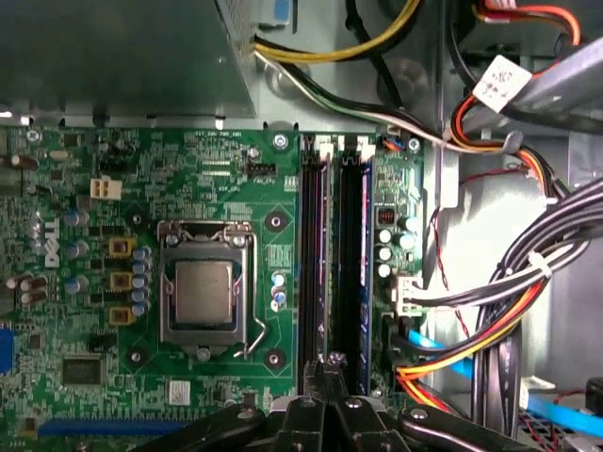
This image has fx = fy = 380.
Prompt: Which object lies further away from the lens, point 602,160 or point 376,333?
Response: Point 376,333.

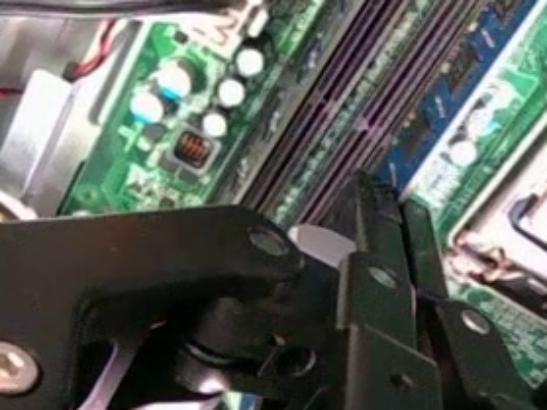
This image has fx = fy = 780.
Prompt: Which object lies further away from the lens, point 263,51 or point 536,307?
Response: Point 536,307.

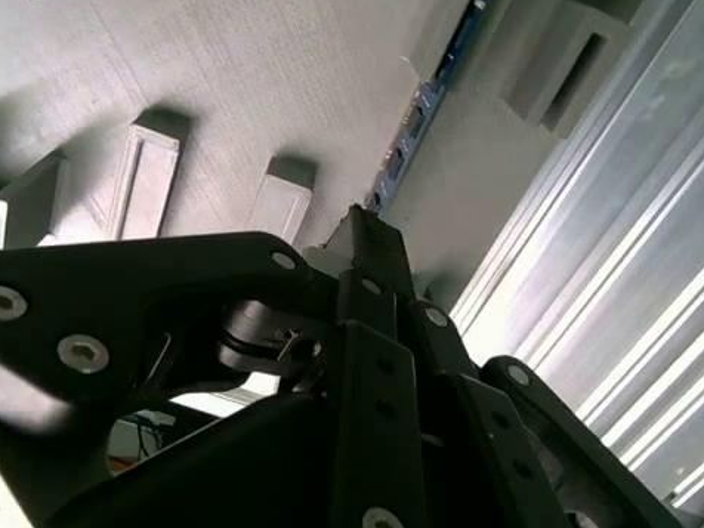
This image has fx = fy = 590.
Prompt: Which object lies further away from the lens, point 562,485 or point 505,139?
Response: Point 505,139.

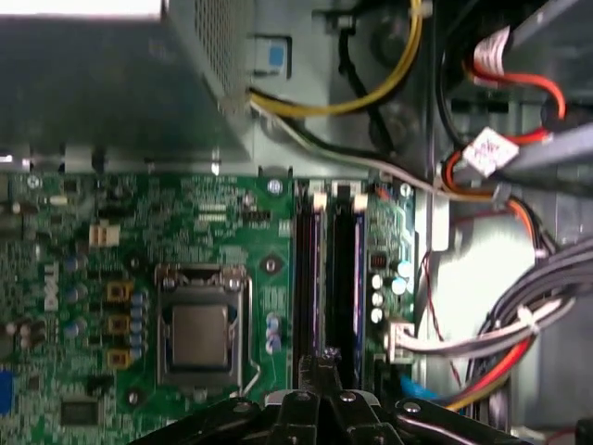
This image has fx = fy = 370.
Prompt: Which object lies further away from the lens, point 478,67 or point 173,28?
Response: Point 478,67.

